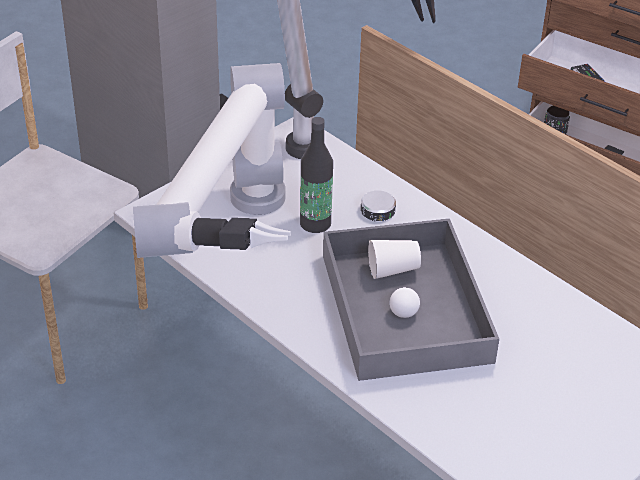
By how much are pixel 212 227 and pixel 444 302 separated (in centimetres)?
61.7

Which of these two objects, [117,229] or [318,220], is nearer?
[318,220]

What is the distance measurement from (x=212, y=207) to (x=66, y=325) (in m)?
1.020

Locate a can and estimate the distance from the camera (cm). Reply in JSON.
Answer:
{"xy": [378, 206], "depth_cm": 304.6}

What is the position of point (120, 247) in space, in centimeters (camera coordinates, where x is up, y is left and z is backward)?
(-2.5, 65.7, -417.4)

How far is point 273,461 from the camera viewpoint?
3.510 metres

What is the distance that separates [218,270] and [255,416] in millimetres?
842

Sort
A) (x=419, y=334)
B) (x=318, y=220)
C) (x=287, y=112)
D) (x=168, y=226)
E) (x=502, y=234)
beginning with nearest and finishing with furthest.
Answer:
1. (x=168, y=226)
2. (x=419, y=334)
3. (x=318, y=220)
4. (x=502, y=234)
5. (x=287, y=112)

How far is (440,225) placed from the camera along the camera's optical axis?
2954 millimetres

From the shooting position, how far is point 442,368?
105.76 inches

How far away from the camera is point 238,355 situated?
3814mm

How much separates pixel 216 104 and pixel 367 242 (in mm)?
1183

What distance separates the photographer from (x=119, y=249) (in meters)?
4.166

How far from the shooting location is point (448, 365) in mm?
2684

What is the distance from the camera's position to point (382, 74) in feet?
11.284

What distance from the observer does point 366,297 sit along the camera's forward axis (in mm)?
2851

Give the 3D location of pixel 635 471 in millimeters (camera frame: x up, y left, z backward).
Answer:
(-456, -621, -2495)

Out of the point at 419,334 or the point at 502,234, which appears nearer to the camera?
the point at 419,334

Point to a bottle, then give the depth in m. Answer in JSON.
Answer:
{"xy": [316, 182], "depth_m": 2.920}
